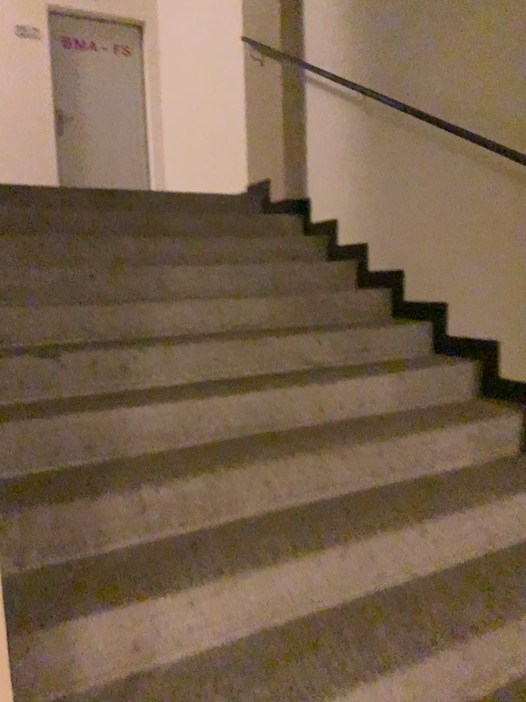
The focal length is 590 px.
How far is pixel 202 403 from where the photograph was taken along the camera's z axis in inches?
81.4

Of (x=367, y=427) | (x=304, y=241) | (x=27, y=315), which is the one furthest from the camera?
(x=304, y=241)

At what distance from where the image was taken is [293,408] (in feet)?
6.94

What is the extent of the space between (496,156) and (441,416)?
1104 millimetres

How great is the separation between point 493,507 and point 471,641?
0.55 m

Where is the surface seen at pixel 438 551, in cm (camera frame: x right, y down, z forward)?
(52, 62, 173)

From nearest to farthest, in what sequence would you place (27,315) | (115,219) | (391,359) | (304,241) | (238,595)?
(238,595)
(27,315)
(391,359)
(115,219)
(304,241)

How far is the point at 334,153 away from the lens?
3.54 meters

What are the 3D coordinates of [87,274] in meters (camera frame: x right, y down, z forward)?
(-0.81, -0.32, 2.72)

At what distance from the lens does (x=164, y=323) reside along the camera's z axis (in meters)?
2.54

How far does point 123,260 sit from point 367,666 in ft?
6.99

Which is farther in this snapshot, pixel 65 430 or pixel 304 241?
pixel 304 241

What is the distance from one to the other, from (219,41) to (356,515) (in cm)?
401

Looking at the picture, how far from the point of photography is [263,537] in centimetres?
164

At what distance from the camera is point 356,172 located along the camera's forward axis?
334 centimetres

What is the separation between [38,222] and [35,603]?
2.14 m

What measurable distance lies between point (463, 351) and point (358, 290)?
2.11 feet

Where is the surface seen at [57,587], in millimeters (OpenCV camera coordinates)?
(-498, 593, 1426)

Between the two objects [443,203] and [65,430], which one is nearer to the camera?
[65,430]

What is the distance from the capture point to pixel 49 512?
1545 mm

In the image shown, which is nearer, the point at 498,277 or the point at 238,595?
the point at 238,595

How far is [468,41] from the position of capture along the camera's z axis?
8.25 ft

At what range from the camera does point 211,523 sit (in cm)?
167
